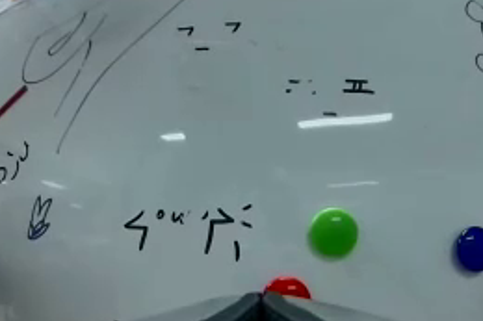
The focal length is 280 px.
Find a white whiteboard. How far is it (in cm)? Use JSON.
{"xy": [138, 119], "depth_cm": 21.4}
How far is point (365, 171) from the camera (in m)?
0.182
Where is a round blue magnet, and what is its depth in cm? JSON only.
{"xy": [476, 243], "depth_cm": 15.0}
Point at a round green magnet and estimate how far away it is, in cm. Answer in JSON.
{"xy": [331, 231], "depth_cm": 16.4}
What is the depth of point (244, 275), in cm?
16.6
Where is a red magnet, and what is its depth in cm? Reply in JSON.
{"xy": [287, 284], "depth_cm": 16.0}
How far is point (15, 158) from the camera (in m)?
0.215
